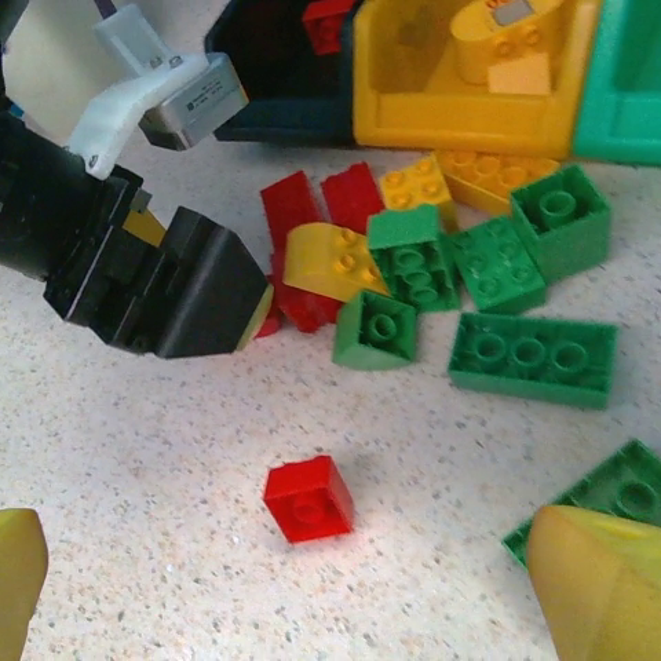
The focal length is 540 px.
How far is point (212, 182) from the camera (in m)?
0.420
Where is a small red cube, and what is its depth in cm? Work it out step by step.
Location: (307, 496)
Endpoints: (299, 462), (318, 539)
Size in the image = sqrt((318 - 299)^2 + (539 - 462)^2) = 79 px
Physical size: about 3.6 cm
Depth = focal length * physical size / size in the image = 540 * 3.6 / 79 = 24.6 cm
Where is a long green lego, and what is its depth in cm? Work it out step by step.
Location: (558, 361)
Endpoints: (527, 396), (536, 318)
Size in the image = sqrt((536 - 527)^2 + (396 - 318)^2) = 79 px
Physical size: about 3.4 cm
Depth = focal length * physical size / size in the image = 540 * 3.4 / 79 = 23.2 cm
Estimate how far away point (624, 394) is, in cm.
22.8
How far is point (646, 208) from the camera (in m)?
0.260
